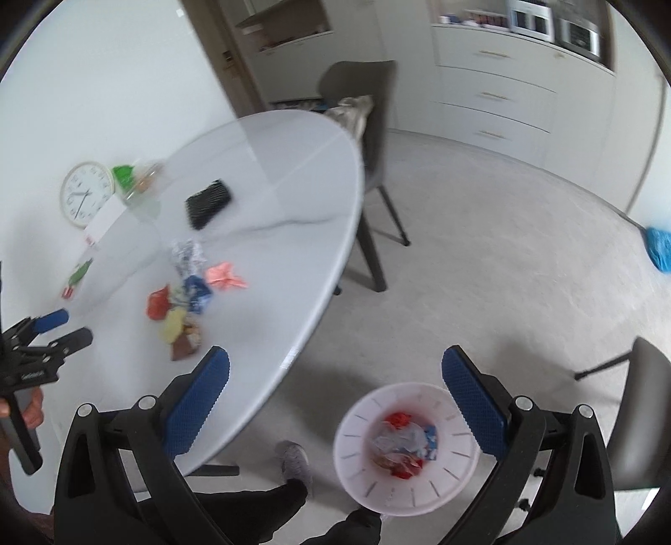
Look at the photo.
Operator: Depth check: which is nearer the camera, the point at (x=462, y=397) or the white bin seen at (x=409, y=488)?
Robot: The point at (x=462, y=397) is in front.
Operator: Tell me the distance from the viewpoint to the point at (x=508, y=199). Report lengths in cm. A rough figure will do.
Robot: Its depth is about 123 centimetres.
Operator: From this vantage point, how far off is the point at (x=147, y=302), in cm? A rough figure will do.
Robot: It's about 38 centimetres away.
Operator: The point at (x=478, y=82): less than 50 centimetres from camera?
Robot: No.
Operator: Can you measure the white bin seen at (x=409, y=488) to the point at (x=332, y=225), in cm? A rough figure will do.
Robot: 53 centimetres or so.
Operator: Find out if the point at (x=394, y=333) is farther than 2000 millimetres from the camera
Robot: No.
